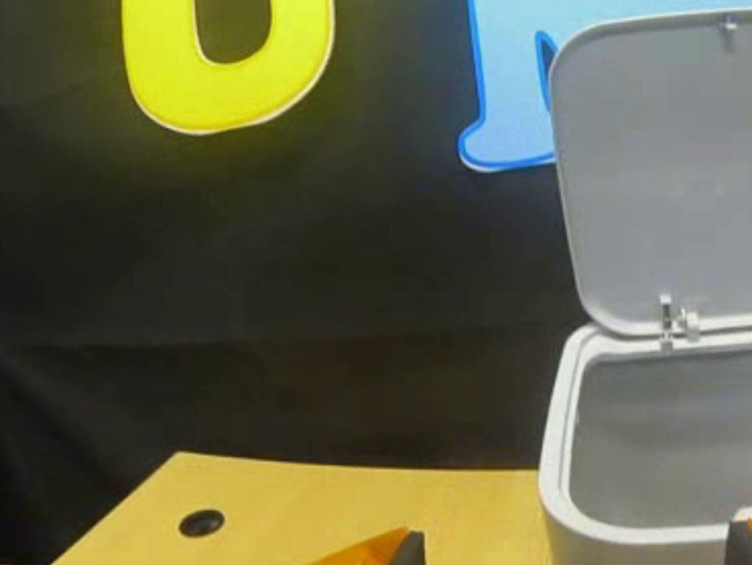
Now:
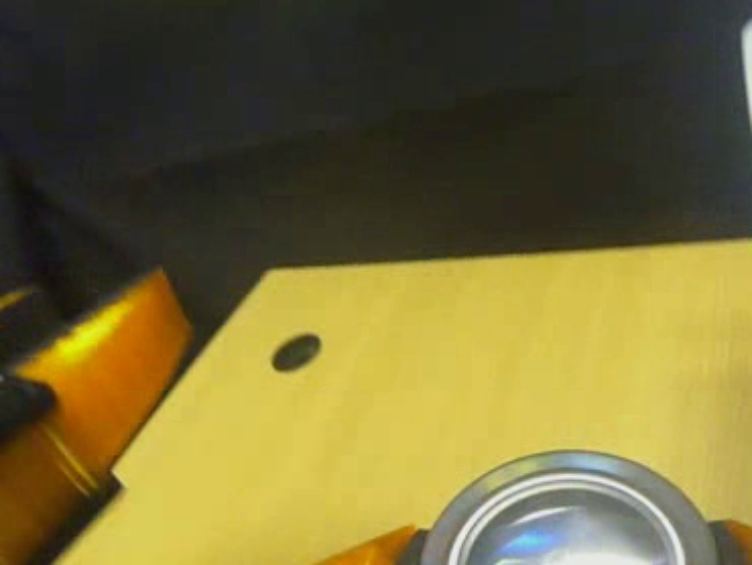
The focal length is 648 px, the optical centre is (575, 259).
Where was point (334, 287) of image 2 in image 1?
[237, 474]
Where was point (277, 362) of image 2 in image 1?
[184, 528]
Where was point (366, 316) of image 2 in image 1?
[267, 501]
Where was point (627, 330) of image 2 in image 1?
[485, 534]
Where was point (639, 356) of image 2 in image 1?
[493, 556]
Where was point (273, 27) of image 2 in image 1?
[218, 245]
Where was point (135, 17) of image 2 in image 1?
[101, 202]
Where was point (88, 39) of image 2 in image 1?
[56, 208]
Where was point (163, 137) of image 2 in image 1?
[106, 313]
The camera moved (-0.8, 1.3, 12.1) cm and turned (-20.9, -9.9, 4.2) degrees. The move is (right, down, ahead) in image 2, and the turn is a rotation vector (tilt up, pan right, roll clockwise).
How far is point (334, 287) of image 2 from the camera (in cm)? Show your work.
Same point in image 1: (237, 474)
Lens distortion: too large to triangulate
Depth by eye: about 64.2 cm
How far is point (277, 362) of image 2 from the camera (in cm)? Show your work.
Same point in image 1: (184, 528)
Lens distortion: too large to triangulate
Depth by eye: about 56.5 cm
